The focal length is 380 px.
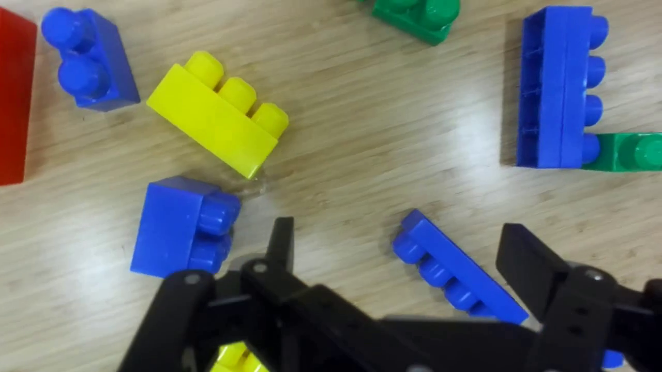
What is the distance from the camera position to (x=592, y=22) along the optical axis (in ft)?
0.987

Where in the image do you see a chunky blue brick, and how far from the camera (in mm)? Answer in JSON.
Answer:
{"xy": [173, 227], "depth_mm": 258}

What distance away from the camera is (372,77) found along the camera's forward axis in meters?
0.318

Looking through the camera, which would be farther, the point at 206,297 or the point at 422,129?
the point at 422,129

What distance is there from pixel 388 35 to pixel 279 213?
0.575 ft

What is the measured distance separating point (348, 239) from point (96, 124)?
0.229 metres

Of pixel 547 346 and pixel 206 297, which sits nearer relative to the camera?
pixel 547 346

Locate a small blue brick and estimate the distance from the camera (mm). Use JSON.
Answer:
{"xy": [98, 61], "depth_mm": 267}

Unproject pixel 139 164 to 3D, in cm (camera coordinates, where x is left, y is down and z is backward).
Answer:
(15.7, -2.0, -31.3)

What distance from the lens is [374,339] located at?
0.079 meters

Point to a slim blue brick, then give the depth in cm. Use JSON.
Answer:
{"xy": [460, 268], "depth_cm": 29.9}

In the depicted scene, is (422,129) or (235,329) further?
(422,129)

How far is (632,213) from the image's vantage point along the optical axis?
350 millimetres

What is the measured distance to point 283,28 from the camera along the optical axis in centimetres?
30.8

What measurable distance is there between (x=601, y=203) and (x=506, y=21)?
0.185m

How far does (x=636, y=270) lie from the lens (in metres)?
0.355

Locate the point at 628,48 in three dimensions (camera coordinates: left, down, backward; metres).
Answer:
(-0.262, -0.123, -0.334)

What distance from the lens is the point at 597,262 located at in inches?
13.83

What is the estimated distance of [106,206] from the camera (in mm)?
316

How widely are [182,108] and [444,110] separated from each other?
21.2 centimetres
